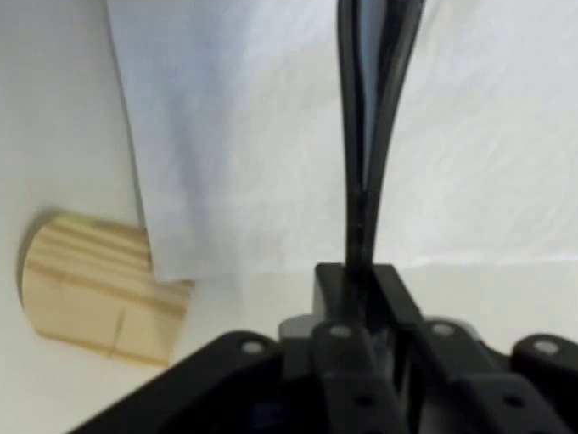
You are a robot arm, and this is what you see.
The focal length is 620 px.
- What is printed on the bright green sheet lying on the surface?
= The sheet is white rather than green, and no printing can be seen on it.
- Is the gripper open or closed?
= The gripper looks closed, with its black jaws brought close together.
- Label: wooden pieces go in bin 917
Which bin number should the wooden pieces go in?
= Bin 917
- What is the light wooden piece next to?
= It is next to the lower left corner of the white sheet.
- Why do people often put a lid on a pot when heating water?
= A lid keeps heat and steam in, so the water boils sooner.
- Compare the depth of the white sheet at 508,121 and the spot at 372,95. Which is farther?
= white sheet
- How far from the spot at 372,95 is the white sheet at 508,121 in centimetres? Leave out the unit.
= 9.7
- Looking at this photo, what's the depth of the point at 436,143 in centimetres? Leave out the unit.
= 22.8
